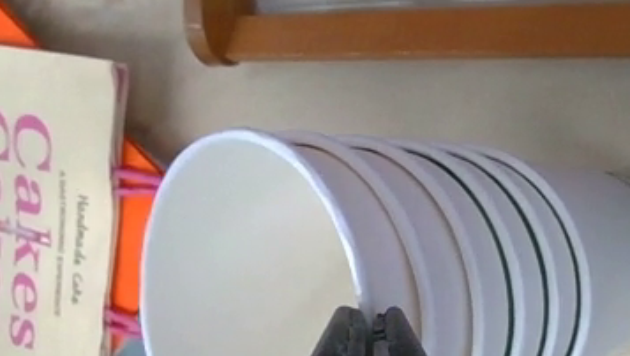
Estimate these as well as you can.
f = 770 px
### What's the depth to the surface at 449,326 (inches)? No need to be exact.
6 in.

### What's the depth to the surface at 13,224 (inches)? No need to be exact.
18 in.

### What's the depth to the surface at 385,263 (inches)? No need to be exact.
6 in.

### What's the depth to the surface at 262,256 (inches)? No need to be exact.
8 in.

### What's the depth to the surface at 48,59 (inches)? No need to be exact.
16 in.

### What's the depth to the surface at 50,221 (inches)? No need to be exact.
17 in.

